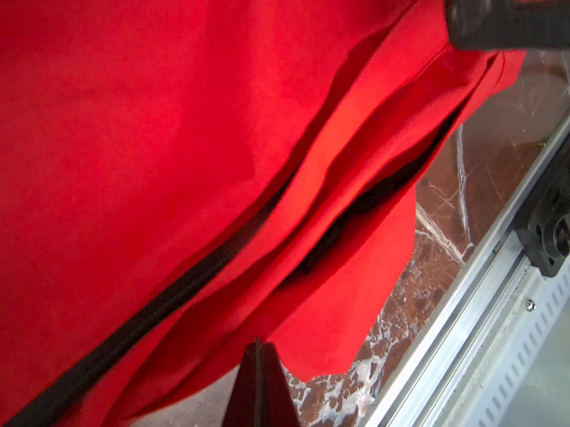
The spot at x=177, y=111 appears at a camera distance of 0.10 m.
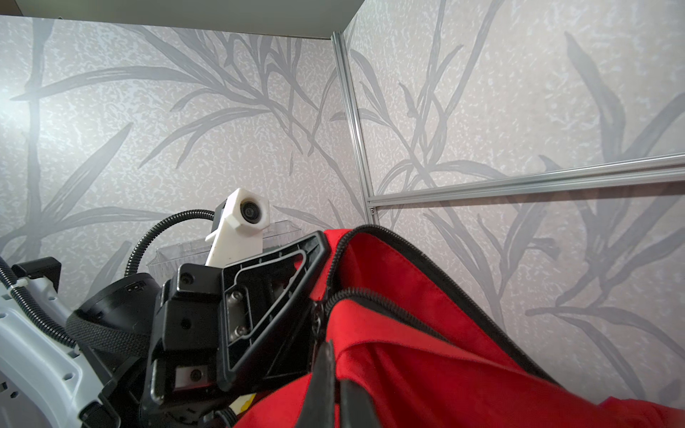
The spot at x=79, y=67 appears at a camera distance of 0.56 m.
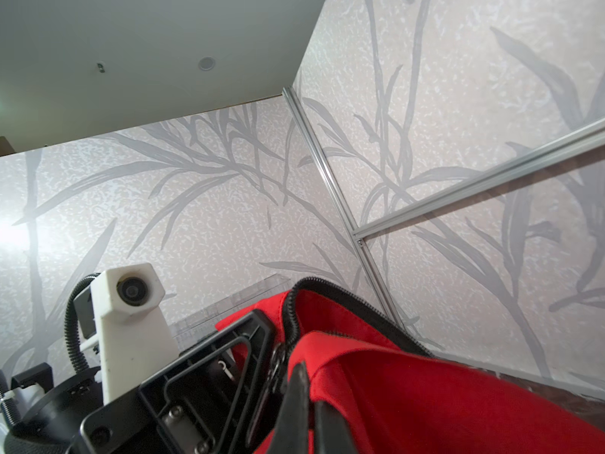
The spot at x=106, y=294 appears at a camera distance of 0.16 m.
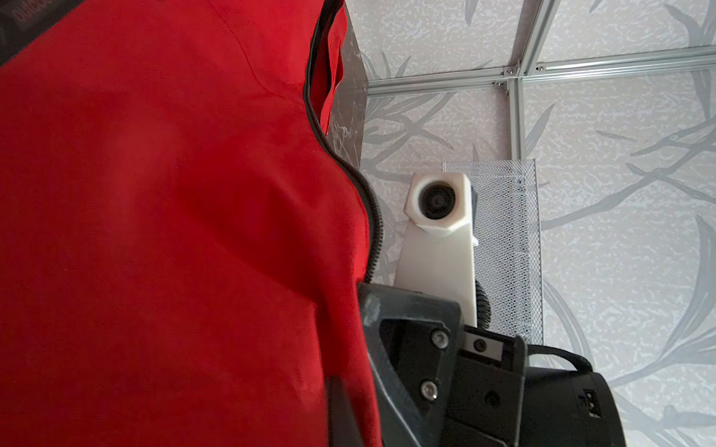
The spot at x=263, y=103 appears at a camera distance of 0.24 m.
